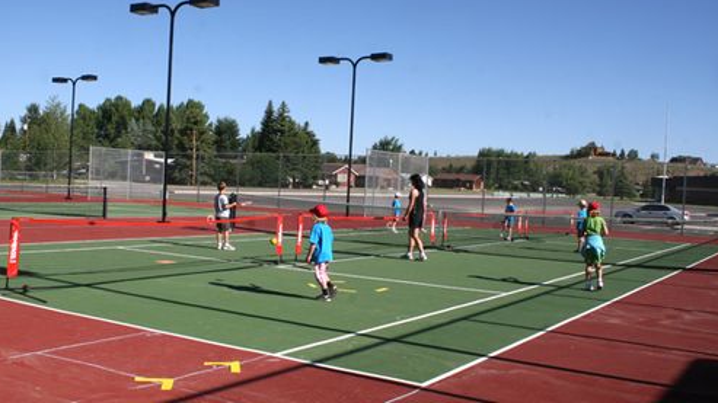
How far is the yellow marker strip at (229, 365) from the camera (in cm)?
742.6
